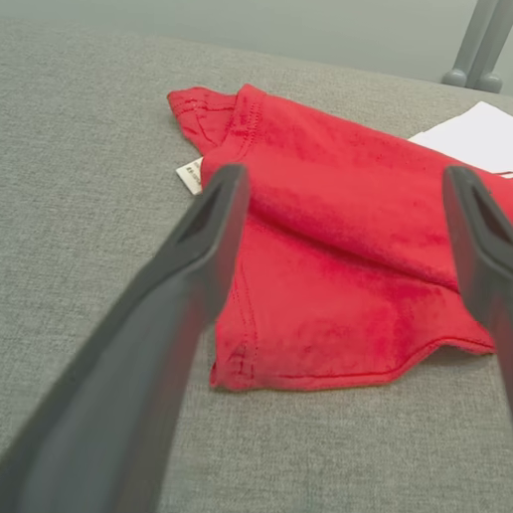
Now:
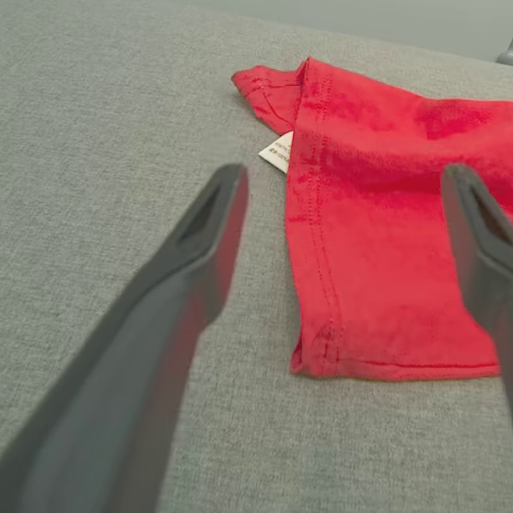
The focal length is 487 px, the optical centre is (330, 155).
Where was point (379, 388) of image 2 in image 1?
[301, 401]
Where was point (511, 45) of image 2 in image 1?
[455, 65]
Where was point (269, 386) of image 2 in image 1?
[193, 405]
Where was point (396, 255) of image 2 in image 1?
[322, 271]
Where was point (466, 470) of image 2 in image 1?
[383, 475]
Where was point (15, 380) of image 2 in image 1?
out of view
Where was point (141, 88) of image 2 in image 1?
[76, 117]
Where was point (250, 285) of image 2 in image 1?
hidden
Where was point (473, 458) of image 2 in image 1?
[390, 463]
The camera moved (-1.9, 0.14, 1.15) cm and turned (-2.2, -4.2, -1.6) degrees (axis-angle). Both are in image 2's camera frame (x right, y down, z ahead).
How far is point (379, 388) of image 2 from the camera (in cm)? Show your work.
In image 1: (301, 401)
Lens distortion: small
Without the rotation = (301, 401) rotated by (2.2, 4.2, 1.6) degrees = (330, 377)
Parallax in x = 330 - 379 = -49 px
Pixels from centre = 330 - 330 = 0 px
Depth = (focal length * move right - pixels from centre * move ahead) / parallax = (487 * (-1.9) - 0 * 1.15) / (-49) = (-925.3 - 0) / (-49) = -925.3 / (-49) = 18.9 cm
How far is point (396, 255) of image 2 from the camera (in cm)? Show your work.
In image 1: (322, 271)
Lens distortion: small
Without the rotation = (322, 271) rotated by (2.2, 4.2, 1.6) degrees = (355, 252)
Parallax in x = 355 - 396 = -41 px
Pixels from centre = 355 - 330 = 25 px
Depth = (focal length * move right - pixels from centre * move ahead) / parallax = (487 * (-1.9) - 25 * 1.15) / (-41) = (-925.3 - 28.75) / (-41) = -954.05 / (-41) = 23.3 cm
